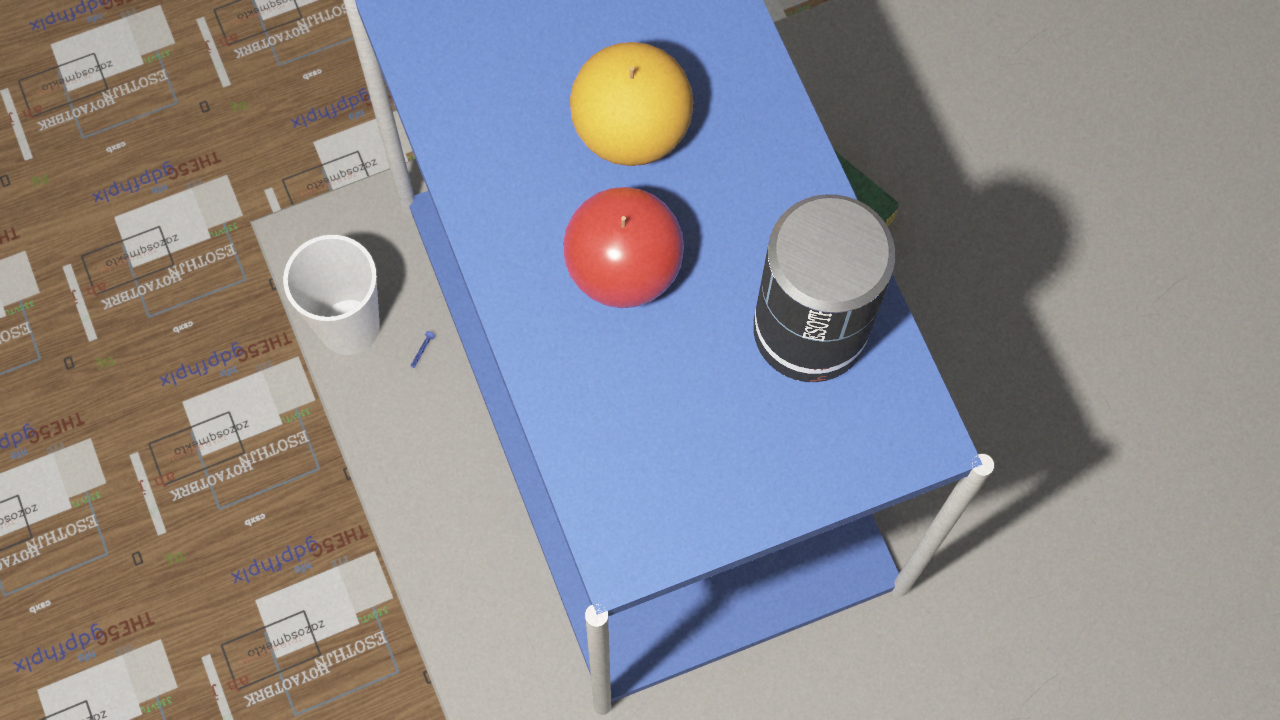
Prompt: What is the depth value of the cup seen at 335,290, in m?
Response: That's 1.40 m.

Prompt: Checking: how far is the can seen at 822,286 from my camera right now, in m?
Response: It's about 0.95 m away.

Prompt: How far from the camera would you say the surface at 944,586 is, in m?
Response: Its depth is about 1.36 m.

